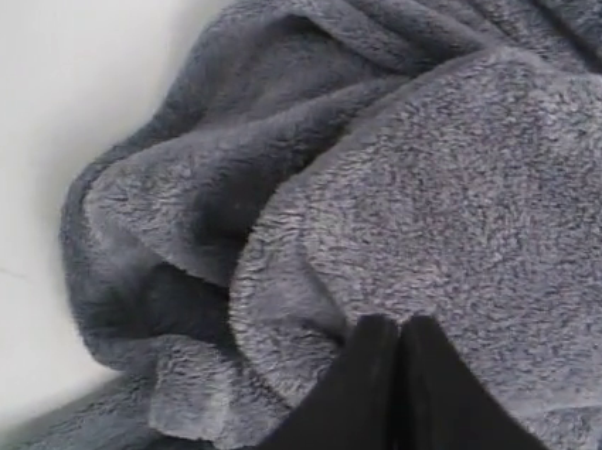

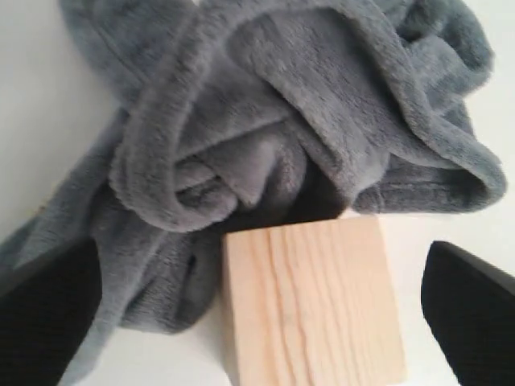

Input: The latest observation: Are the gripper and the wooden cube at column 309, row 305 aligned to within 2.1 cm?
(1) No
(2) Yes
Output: 1
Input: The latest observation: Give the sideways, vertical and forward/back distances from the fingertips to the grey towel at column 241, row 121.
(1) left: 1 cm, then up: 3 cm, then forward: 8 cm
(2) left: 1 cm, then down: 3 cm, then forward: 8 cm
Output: 1
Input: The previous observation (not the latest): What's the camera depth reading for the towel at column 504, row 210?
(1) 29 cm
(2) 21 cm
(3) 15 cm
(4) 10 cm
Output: 2
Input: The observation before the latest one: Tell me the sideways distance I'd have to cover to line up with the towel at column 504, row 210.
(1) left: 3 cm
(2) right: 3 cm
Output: 2
